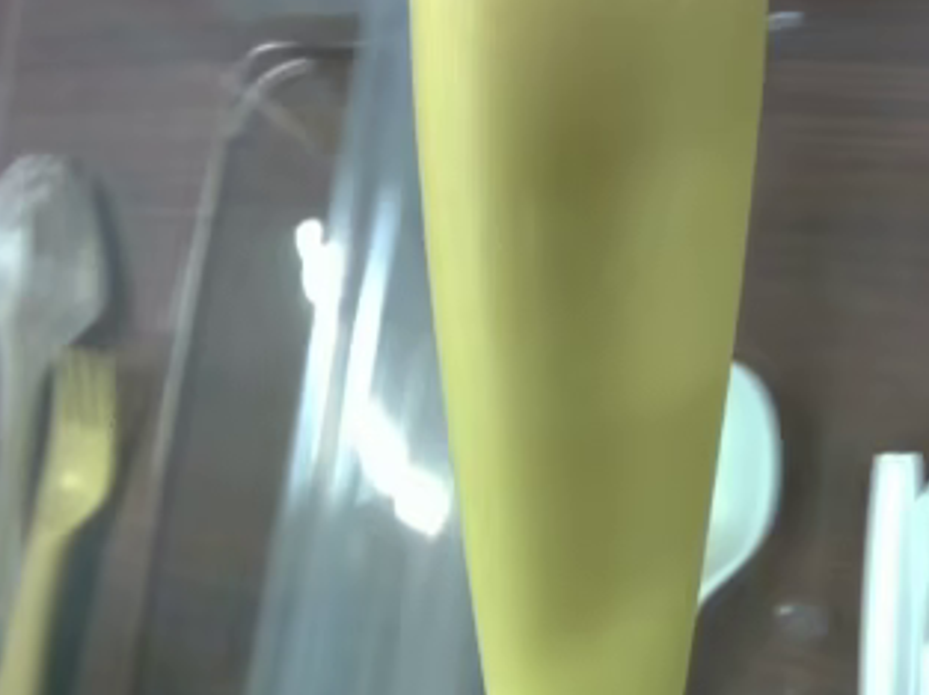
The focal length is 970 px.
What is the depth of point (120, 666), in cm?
28.6
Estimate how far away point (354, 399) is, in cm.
26.4
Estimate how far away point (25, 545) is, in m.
0.298
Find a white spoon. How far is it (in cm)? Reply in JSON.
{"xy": [746, 494], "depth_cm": 22.5}
